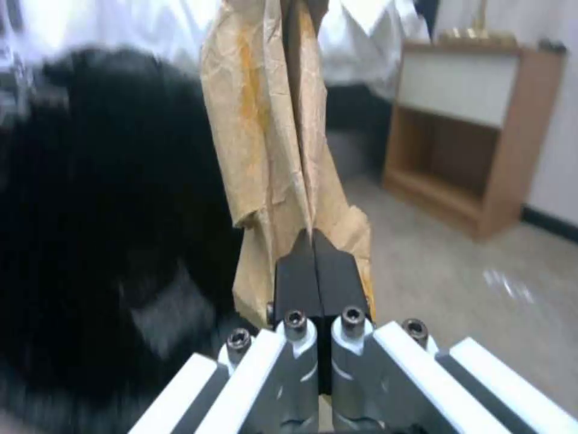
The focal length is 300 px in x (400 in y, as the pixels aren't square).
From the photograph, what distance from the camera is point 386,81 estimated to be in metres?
1.077

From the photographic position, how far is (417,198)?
3.603ft

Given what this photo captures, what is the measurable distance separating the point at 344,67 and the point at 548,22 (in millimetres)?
692

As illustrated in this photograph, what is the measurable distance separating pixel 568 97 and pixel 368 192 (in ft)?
2.191

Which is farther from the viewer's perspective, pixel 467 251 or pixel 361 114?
pixel 361 114

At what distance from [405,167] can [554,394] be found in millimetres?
816

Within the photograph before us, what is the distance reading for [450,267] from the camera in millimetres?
800

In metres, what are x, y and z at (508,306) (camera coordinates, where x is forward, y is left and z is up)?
(0.689, -0.515, -0.166)

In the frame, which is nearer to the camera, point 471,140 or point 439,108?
point 439,108

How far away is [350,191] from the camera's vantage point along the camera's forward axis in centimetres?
118.0

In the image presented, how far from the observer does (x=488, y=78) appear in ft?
2.756

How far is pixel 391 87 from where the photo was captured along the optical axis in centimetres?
111.3

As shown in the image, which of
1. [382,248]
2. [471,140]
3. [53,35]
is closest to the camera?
[53,35]

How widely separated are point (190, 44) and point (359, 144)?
0.775 meters

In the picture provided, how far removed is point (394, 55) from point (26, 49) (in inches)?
39.08

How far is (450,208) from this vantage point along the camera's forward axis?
998mm

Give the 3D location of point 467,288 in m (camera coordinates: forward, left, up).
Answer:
(0.732, -0.444, -0.142)

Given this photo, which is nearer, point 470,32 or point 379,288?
point 379,288

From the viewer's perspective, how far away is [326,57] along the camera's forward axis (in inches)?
35.83

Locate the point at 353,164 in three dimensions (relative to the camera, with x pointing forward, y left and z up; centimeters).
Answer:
(126.3, -27.2, 15.5)

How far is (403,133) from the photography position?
117.4 centimetres

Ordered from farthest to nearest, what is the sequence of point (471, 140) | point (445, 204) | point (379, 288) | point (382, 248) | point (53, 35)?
point (471, 140)
point (445, 204)
point (382, 248)
point (379, 288)
point (53, 35)

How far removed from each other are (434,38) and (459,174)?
1.514ft
